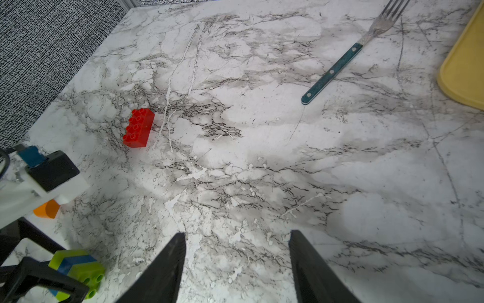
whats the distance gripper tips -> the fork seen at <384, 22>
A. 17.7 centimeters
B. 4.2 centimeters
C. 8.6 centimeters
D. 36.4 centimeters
D
